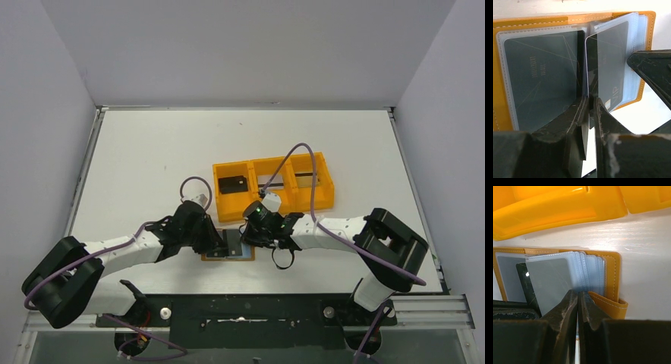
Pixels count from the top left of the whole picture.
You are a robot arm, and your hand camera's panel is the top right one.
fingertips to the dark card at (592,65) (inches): 1.1
